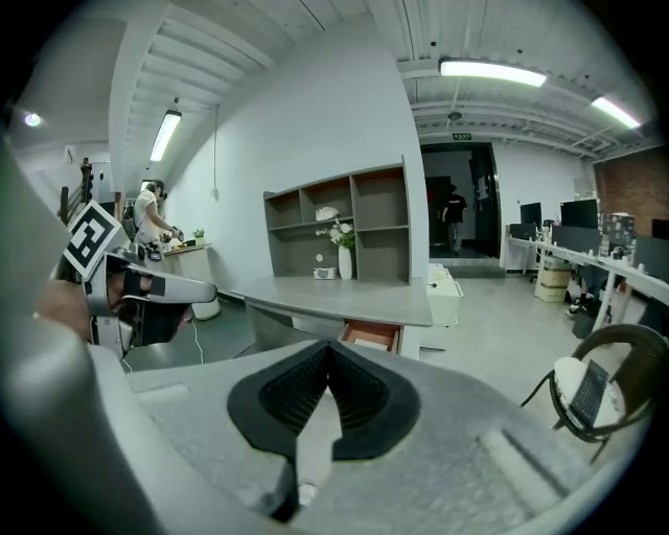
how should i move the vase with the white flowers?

grip it gently around its body and keep it upright so it doesn't tip or crush the flowers.

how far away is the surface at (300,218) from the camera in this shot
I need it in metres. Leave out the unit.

1.026

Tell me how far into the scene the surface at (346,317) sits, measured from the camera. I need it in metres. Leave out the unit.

0.506

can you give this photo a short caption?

a wide fisheye view of an office with a grey desk and shelves, seen from above a black gripper.

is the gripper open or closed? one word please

closed

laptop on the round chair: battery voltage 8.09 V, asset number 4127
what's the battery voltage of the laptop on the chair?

8.09 V

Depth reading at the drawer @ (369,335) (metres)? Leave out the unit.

0.573

